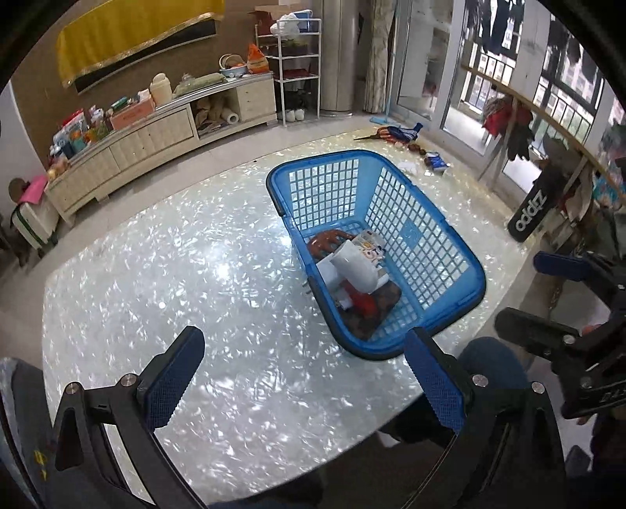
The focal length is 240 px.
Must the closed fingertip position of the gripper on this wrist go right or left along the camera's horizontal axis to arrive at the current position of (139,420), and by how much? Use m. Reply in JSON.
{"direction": "left", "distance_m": 0.050}

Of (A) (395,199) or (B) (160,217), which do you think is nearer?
(A) (395,199)

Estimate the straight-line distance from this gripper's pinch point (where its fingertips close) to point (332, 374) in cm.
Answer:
20.3

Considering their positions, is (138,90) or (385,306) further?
(138,90)

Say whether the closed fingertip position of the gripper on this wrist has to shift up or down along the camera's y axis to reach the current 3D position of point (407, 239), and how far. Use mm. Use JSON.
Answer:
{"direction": "up", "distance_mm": 65}

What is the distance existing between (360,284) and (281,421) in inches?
8.09

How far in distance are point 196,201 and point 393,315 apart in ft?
1.514

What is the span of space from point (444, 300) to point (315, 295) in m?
0.185

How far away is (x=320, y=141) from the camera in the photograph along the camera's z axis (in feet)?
2.051

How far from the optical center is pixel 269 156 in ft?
1.904

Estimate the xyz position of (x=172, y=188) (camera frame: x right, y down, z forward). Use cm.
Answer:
(-82.9, -43.6, 125.8)

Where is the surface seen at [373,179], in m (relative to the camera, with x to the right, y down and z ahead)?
(0.107, -0.133, 0.368)

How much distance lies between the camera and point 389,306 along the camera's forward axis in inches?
12.89

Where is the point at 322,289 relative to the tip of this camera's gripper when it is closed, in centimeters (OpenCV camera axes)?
(1.4, -0.9, 8.6)

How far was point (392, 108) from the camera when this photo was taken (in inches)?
76.10

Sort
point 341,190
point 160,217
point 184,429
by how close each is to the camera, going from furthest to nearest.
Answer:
1. point 160,217
2. point 341,190
3. point 184,429

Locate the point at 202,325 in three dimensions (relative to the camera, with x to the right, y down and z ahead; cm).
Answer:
(-16.1, 9.9, 33.4)

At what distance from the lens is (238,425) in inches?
9.91

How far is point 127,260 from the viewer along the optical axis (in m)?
0.399

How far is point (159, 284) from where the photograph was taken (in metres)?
0.371

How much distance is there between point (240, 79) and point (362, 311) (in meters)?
1.672

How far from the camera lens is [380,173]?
353mm

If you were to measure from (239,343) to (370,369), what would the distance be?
187mm

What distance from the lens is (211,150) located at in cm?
148.5

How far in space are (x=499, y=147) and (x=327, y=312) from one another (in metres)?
1.089

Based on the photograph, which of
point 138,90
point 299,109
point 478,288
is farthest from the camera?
point 299,109

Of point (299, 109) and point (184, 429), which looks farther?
point (299, 109)
